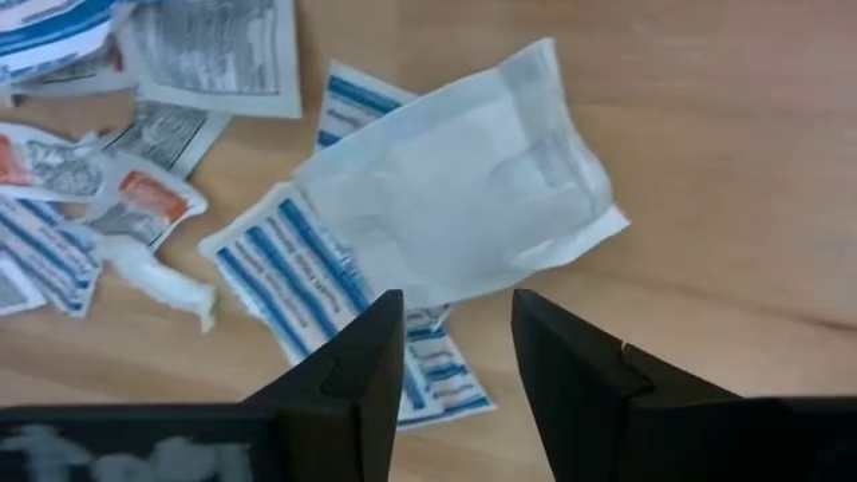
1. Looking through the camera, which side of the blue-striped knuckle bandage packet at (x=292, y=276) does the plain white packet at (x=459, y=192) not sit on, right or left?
Left
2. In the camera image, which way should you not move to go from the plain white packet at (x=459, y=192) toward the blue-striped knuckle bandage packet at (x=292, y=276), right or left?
Right
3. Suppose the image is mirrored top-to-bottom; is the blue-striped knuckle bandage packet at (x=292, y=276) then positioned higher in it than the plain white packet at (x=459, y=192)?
Yes
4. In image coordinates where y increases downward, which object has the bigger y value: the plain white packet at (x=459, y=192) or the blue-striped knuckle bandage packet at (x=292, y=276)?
The blue-striped knuckle bandage packet
